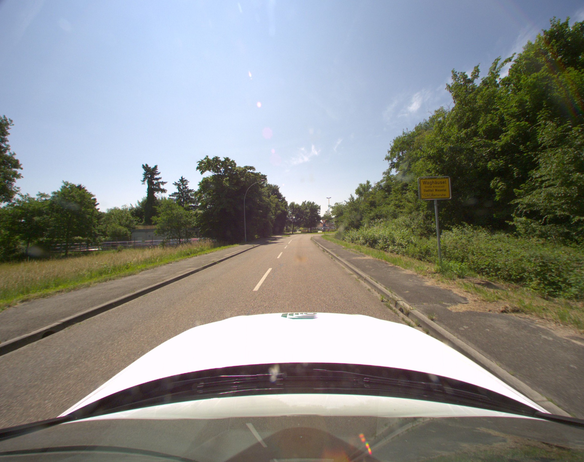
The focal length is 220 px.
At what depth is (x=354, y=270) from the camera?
7.46 metres

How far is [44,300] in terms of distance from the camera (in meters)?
5.09

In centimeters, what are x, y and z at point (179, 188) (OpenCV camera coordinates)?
(-3008, -1036, 5610)

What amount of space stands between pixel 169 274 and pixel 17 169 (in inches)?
1145

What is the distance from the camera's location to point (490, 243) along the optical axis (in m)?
8.54

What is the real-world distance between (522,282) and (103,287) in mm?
11344

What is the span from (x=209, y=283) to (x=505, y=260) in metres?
8.96

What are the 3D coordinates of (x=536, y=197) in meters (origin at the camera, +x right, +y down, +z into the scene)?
(11.24, -1.51, 10.20)

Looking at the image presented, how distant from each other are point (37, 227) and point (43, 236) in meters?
3.61

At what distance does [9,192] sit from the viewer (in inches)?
1002

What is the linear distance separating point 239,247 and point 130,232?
42117 mm

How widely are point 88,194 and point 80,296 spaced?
37093 millimetres

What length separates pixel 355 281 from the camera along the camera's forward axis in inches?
245

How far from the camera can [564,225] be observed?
10299 mm

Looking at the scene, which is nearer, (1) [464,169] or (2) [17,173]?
(1) [464,169]

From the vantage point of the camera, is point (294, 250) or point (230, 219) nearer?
point (294, 250)

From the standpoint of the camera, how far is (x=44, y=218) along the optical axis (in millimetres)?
28513

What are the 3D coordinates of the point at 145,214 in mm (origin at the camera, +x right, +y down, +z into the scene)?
(-40135, -4050, 58324)

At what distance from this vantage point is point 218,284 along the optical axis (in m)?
6.25

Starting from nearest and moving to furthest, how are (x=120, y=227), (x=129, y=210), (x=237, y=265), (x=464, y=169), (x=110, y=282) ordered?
(x=110, y=282)
(x=237, y=265)
(x=464, y=169)
(x=120, y=227)
(x=129, y=210)

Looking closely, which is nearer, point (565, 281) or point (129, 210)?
point (565, 281)

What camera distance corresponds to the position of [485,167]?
14.9 m

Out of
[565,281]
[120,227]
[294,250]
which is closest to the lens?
[565,281]
